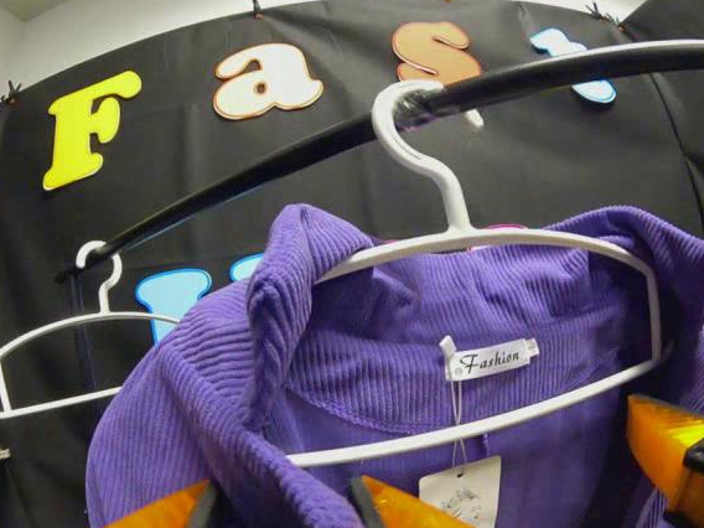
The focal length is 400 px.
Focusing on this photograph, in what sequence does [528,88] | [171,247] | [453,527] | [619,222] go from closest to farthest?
[453,527]
[528,88]
[619,222]
[171,247]

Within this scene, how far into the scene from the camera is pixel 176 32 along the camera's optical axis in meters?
0.808

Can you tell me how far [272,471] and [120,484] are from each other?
3.34 inches

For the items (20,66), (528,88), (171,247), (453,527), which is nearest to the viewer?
(453,527)

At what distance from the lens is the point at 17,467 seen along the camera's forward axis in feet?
1.968

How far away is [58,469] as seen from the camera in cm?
64.5

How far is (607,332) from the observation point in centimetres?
19.9

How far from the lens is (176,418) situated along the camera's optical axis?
12.8 centimetres

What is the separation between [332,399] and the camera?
170 millimetres

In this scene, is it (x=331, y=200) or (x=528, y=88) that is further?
(x=331, y=200)

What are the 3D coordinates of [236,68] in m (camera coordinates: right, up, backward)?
(-0.240, 0.515, -0.781)

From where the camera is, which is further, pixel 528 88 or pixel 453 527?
pixel 528 88

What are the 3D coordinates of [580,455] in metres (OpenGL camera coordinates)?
(0.151, -0.128, -0.192)

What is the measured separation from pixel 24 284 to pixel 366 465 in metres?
0.931

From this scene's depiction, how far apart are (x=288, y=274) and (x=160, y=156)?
783 mm

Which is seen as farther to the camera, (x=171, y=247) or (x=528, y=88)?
(x=171, y=247)

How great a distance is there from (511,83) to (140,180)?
77.6 cm

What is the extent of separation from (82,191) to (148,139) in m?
0.201

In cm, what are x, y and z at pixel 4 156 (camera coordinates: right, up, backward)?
(-91.3, 36.9, -73.2)

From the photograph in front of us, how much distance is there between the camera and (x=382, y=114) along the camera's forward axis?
0.590 feet

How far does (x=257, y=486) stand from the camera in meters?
0.098

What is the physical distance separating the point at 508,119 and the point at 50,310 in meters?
1.102

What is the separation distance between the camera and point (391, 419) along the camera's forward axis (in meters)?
0.174
